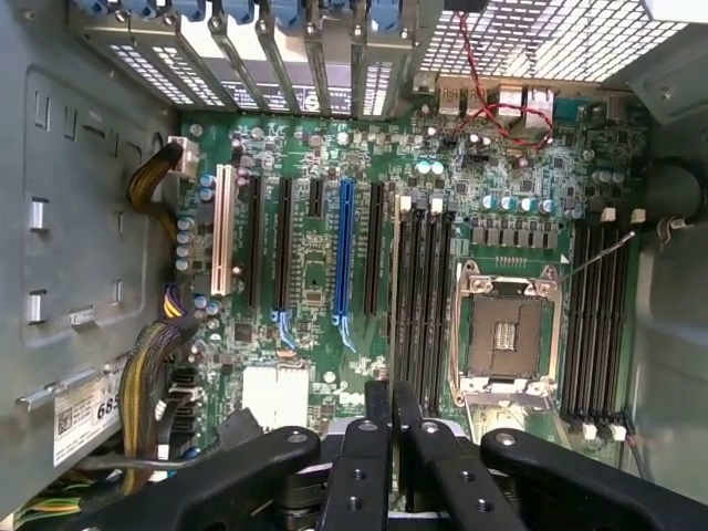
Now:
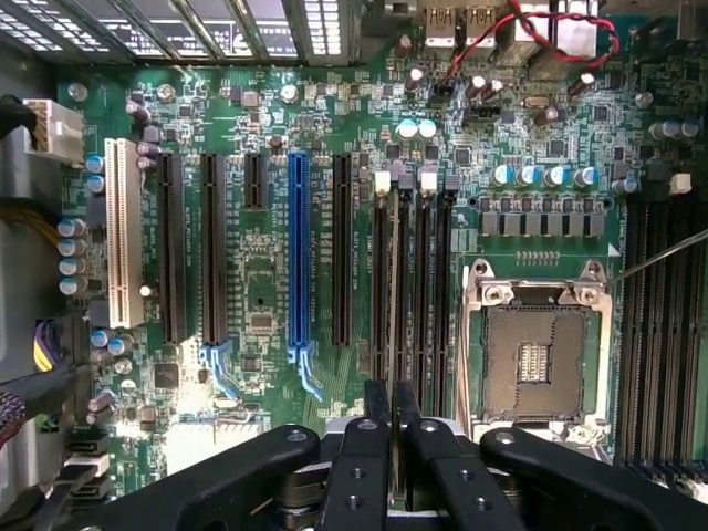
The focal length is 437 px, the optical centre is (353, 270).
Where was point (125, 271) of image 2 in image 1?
[224, 256]
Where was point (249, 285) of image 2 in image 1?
[306, 271]
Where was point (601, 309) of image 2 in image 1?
[554, 299]
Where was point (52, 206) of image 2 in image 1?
[172, 208]
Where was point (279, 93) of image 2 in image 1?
[335, 137]
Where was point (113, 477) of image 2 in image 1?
[200, 404]
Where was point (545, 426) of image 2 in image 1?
[512, 382]
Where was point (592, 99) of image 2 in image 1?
[553, 152]
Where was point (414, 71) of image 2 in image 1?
[430, 129]
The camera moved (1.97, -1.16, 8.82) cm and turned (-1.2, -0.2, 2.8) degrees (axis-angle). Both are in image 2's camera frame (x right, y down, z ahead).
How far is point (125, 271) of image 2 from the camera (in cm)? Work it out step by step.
Same point in image 1: (224, 256)
Lens distortion: small
Corrected for the turn = (224, 256) rotated by (1.2, 0.2, -2.8) degrees = (225, 253)
Shift in x = 225 - 125 = 100 px
Pixels from centre = 225 - 353 = -128 px
Depth = (focal length × move right - pixels from centre × move ahead) / shift = (437 × 1.97 - (-128) × 8.82) / 100 = (860.89 - (-1128.96)) / 100 = 1989.85 / 100 = 19.9 cm
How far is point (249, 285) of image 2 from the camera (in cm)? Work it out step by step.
Same point in image 1: (306, 271)
Lens distortion: small
Corrected for the turn = (306, 271) rotated by (1.2, 0.2, -2.8) degrees = (307, 264)
Shift in x = 307 - 249 = 58 px
Pixels from centre = 307 - 353 = -46 px
Depth = (focal length × move right - pixels from centre × move ahead) / shift = (437 × 1.97 - (-46) × 8.82) / 58 = (860.89 - (-405.72)) / 58 = 1266.61 / 58 = 21.8 cm
